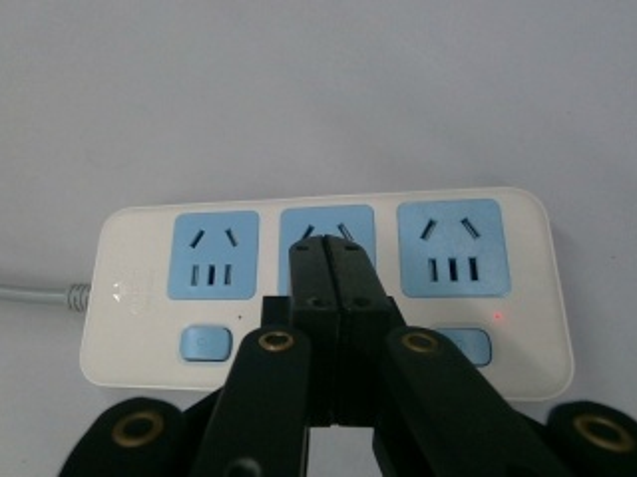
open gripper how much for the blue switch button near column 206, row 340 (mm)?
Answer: The blue switch button near column 206, row 340: about 12 mm.
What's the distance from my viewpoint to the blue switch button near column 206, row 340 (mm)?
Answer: About 151 mm from the camera.
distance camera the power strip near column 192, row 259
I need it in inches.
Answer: Around 6.4 in.
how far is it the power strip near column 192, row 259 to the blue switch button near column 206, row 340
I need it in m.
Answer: My estimate is 0.031 m.
